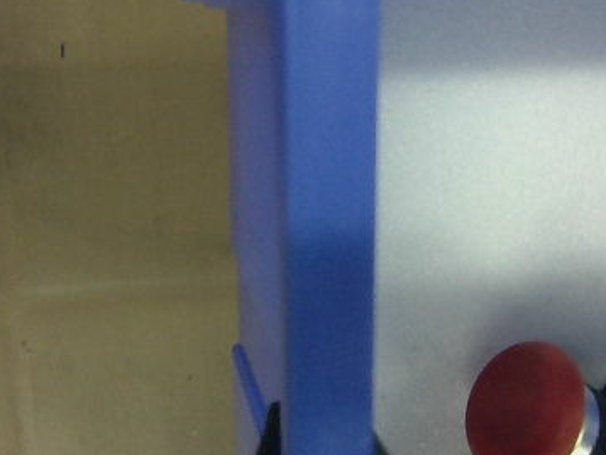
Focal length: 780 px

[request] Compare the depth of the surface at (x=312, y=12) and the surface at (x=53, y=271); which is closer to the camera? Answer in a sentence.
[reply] For the surface at (x=312, y=12) versus the surface at (x=53, y=271), closer to the camera is the surface at (x=312, y=12).
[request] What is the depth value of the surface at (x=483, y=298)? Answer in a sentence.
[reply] In this image, the depth of the surface at (x=483, y=298) is roughly 23 cm.
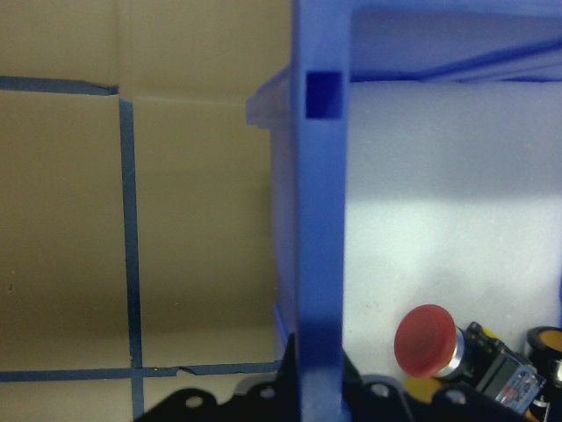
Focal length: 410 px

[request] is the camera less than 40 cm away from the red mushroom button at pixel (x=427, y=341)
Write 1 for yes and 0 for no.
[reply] 1
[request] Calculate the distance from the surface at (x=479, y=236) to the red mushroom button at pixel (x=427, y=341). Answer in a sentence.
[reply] A straight line from the surface at (x=479, y=236) to the red mushroom button at pixel (x=427, y=341) would be 7 cm long.
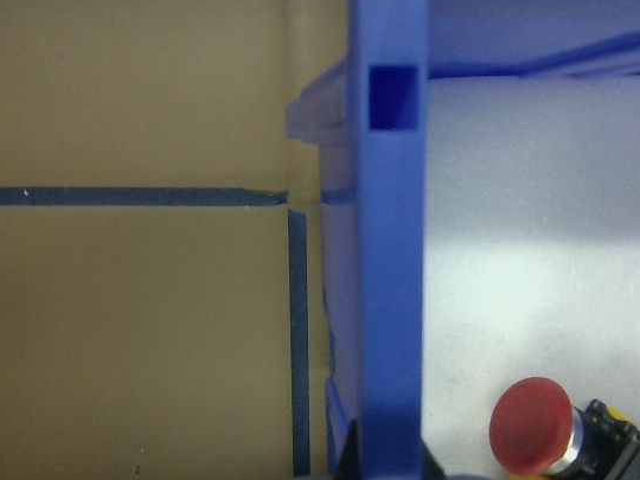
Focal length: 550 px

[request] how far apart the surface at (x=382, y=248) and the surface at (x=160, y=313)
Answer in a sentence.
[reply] The vector from the surface at (x=382, y=248) to the surface at (x=160, y=313) has a length of 25 cm.
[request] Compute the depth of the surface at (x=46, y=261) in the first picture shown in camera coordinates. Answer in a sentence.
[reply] The distance between the lens and the surface at (x=46, y=261) in the first picture shown is 35 cm.
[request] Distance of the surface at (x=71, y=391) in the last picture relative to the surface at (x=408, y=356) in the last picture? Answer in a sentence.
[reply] The estimated distance from the surface at (x=71, y=391) in the last picture to the surface at (x=408, y=356) in the last picture is 28 cm.
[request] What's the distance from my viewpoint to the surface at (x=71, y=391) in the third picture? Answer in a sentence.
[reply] The camera sees the surface at (x=71, y=391) in the third picture at a depth of 31 cm.
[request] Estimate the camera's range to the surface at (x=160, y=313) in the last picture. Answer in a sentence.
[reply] In camera coordinates, the surface at (x=160, y=313) in the last picture has a depth of 31 cm.
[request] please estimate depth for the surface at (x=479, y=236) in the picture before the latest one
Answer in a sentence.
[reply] The depth of the surface at (x=479, y=236) in the picture before the latest one is 23 cm.
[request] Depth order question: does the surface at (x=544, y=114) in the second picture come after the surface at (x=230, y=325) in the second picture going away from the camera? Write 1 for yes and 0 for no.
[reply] 0
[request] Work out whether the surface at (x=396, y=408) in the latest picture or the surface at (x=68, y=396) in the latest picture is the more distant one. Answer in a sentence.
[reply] Comparing the surface at (x=396, y=408) in the latest picture with the surface at (x=68, y=396) in the latest picture, the object at greater depth is the surface at (x=68, y=396) in the latest picture.
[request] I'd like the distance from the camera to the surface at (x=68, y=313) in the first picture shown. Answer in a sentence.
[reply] From the lens, the surface at (x=68, y=313) in the first picture shown is about 36 cm away.
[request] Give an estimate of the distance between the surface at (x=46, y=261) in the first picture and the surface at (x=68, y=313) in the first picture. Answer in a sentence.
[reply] The 3D distance between the surface at (x=46, y=261) in the first picture and the surface at (x=68, y=313) in the first picture comes to 3 cm.
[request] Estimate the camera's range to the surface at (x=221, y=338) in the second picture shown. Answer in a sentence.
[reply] The depth of the surface at (x=221, y=338) in the second picture shown is 36 cm.
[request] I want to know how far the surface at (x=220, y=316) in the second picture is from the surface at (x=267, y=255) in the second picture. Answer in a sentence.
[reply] Taking depth into account, the surface at (x=220, y=316) in the second picture and the surface at (x=267, y=255) in the second picture are 7 cm apart.
